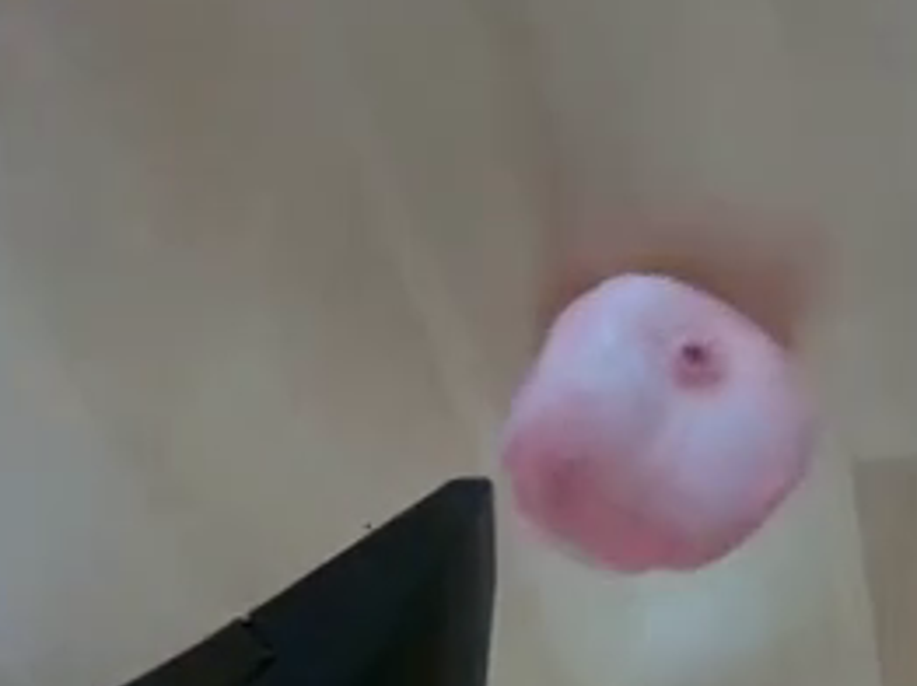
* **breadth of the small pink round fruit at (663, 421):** 1.4 inches
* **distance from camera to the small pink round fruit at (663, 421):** 5.3 inches
